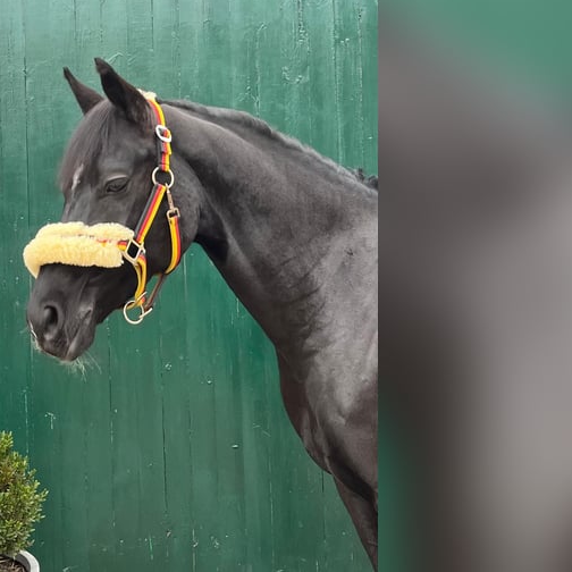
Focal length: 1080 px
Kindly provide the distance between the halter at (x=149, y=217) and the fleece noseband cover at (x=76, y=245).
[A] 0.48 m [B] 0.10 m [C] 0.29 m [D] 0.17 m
[D]

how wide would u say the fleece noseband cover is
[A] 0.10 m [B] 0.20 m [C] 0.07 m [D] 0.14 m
[A]

